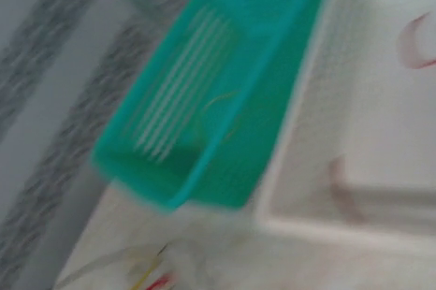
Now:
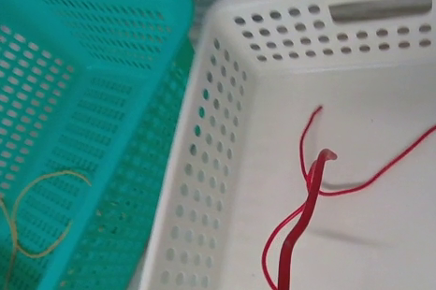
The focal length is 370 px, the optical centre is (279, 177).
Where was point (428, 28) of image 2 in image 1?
out of view
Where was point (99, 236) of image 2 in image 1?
[266, 86]
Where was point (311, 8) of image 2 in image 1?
out of view
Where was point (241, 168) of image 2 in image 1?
[359, 66]
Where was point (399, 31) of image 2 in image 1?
out of view
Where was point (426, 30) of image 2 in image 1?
out of view
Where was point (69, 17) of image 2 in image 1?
out of view
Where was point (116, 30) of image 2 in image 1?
out of view
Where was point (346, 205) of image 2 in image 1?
out of view
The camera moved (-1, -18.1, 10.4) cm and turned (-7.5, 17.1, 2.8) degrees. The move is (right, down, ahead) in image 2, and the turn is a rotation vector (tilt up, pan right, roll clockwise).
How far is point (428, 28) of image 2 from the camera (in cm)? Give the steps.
Match in image 1: out of view, so can't triangulate
Estimated depth ≈ 25.8 cm
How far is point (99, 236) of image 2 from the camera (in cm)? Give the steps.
Match in image 1: (266, 86)
Lens distortion: small
Corrected for the turn = (266, 86) rotated by (7.5, -17.1, -2.8) degrees = (141, 29)
Disparity in y = 29 − 236 = -207 px
Pixels from centre = 29 − 177 = -148 px
Depth = (focal length × move down − pixels from centre × move ahead) ÷ disparity = (370 × (-18.1) − (-148) × 10.4) ÷ (-207) = (-6697 − (-1539.2)) ÷ (-207) = -5157.8 ÷ (-207) = 24.9 cm
